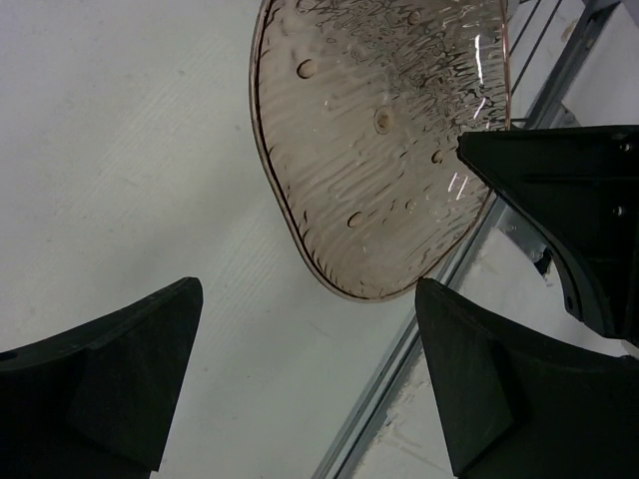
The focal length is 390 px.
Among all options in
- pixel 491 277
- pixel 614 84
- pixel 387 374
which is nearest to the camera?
pixel 387 374

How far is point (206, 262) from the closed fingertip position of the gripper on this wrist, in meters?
0.218

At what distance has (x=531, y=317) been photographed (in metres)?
0.519

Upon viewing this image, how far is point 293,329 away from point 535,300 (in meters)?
0.343

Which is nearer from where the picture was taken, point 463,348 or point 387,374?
point 463,348

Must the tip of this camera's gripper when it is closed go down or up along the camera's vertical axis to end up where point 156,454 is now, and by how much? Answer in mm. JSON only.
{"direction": "down", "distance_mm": 44}

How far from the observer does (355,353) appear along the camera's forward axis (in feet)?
1.364

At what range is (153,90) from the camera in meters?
0.319

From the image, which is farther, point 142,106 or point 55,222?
point 142,106

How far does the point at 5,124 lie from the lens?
0.918 ft

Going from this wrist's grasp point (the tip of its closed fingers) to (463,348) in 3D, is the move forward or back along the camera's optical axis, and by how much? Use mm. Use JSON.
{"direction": "back", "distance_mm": 50}

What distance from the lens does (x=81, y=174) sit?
30.1cm

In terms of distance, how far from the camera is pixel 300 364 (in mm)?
389

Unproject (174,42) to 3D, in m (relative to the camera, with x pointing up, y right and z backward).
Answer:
(0.169, -0.124, -0.323)

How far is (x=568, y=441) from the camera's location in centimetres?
6.1

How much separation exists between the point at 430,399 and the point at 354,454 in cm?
10.9

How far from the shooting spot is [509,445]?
0.251ft

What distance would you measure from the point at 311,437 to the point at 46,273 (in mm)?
286

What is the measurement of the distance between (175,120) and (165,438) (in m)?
0.276

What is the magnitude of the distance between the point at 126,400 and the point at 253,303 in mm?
272

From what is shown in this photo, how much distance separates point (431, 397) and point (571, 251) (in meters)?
0.318

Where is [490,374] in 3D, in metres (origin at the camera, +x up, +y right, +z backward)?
(-0.028, 0.036, -0.084)

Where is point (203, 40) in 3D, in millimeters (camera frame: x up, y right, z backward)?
(175, -102, -332)

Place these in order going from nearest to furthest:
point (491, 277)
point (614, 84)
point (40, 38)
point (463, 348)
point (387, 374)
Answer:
point (463, 348), point (40, 38), point (387, 374), point (491, 277), point (614, 84)

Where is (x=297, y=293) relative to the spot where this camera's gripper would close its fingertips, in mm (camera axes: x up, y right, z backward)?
(-32, -19, -234)

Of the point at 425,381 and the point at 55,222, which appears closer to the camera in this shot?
the point at 55,222

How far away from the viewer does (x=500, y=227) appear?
0.482 meters
